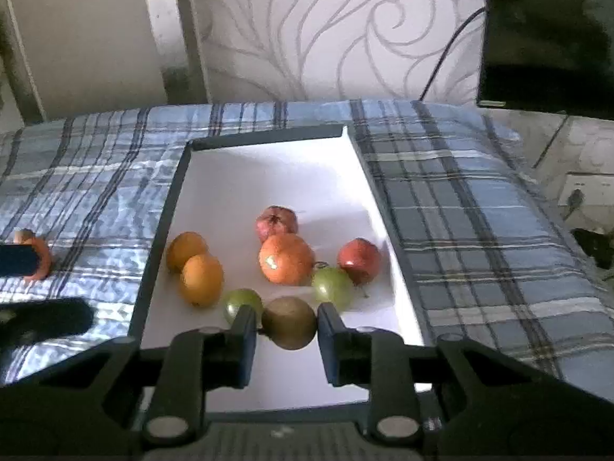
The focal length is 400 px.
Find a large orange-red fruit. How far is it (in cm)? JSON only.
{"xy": [286, 259], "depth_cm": 27.0}
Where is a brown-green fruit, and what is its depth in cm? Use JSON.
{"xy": [289, 322], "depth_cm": 13.2}
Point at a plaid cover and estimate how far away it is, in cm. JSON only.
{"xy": [463, 221], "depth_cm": 33.2}
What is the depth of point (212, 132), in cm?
50.3
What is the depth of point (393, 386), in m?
0.07
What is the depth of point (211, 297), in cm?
26.8
